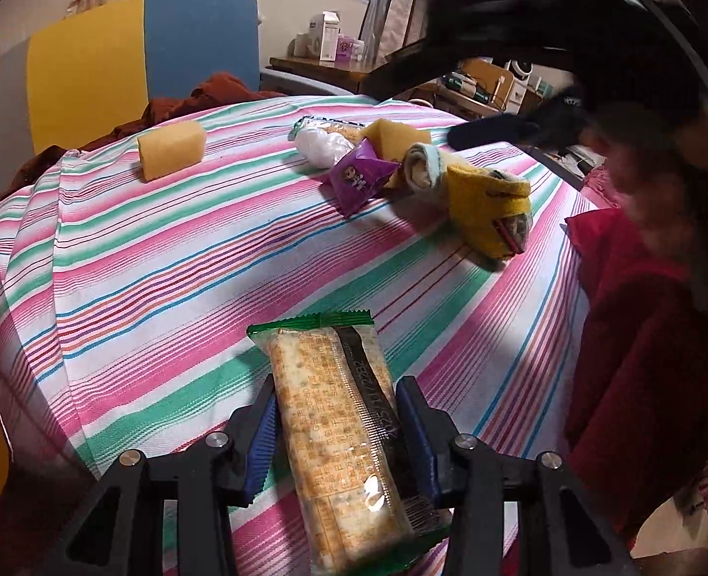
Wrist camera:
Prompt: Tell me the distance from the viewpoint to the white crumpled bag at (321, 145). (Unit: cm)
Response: about 24.9 cm

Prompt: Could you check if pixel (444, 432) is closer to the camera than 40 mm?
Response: no

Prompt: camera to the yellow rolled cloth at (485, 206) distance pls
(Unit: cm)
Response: about 18.9 cm

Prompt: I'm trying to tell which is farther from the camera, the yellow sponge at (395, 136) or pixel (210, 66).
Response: pixel (210, 66)

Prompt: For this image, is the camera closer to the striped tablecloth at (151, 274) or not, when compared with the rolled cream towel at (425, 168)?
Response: yes

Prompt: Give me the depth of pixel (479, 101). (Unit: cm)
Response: about 138.4 cm

